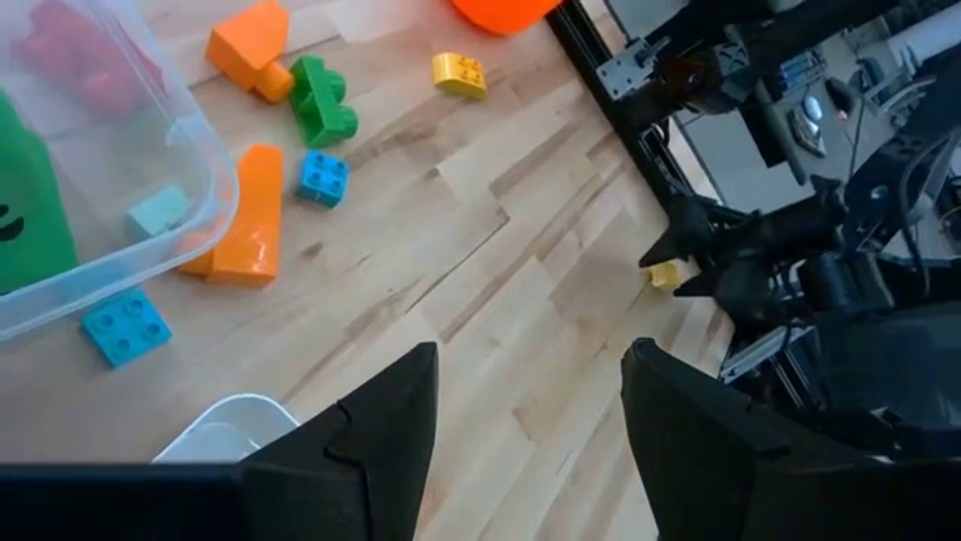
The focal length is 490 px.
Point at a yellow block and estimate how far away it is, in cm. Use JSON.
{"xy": [458, 72], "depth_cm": 49.3}
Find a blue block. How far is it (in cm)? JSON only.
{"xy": [125, 328], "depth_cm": 26.8}
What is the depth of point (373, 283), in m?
0.393
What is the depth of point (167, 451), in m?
0.276
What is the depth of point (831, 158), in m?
1.094
